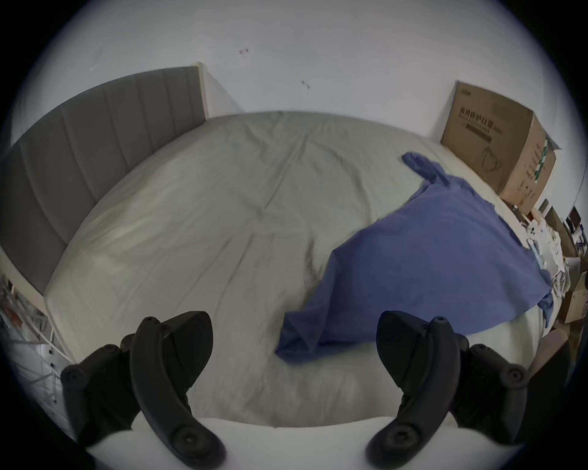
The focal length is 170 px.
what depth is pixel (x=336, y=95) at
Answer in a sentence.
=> The distance from the camera to pixel (x=336, y=95) is 28.7 inches.
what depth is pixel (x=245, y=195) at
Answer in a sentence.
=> The distance from the camera to pixel (x=245, y=195) is 10.3 inches.
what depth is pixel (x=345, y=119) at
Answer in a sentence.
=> The distance from the camera to pixel (x=345, y=119) is 28.4 inches.
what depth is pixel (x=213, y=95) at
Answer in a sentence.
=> The distance from the camera to pixel (x=213, y=95) is 28.8 inches.
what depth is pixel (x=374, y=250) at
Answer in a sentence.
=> The distance from the camera to pixel (x=374, y=250) is 7.1 inches.
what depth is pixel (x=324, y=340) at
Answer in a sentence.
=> The distance from the camera to pixel (x=324, y=340) is 5.1 inches.
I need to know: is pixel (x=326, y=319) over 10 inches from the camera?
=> no
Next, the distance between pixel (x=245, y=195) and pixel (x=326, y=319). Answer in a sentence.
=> Measured point to point, pixel (x=245, y=195) and pixel (x=326, y=319) are 8.3 inches apart.
